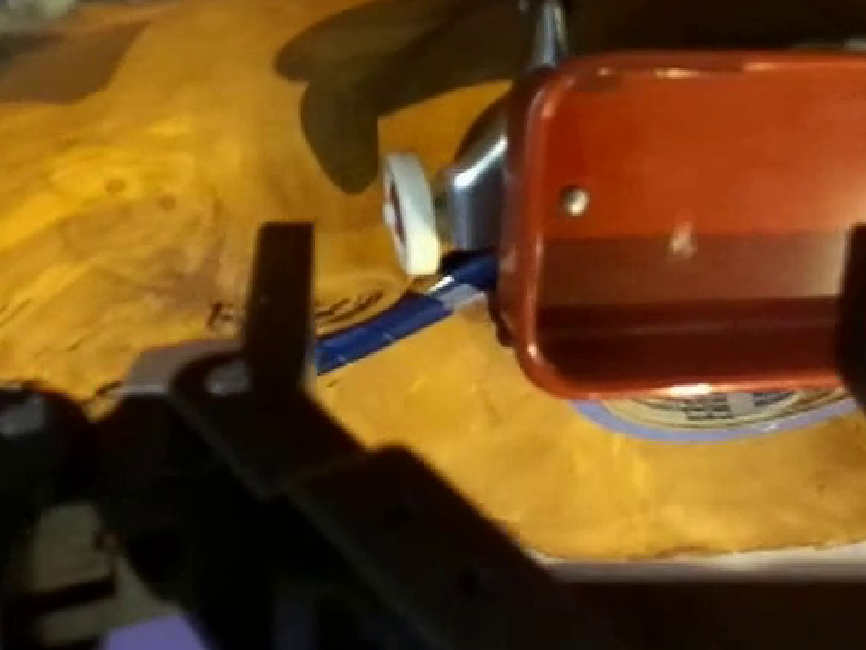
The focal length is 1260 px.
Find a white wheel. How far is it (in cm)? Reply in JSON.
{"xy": [413, 214], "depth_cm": 19.4}
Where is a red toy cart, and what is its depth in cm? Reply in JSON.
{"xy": [753, 151], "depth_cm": 18.9}
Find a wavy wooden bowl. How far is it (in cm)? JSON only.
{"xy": [103, 151], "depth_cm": 19.5}
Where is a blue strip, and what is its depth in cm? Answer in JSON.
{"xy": [377, 341], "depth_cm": 22.8}
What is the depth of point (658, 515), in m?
0.34
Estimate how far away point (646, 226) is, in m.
0.19
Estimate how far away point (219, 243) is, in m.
0.21
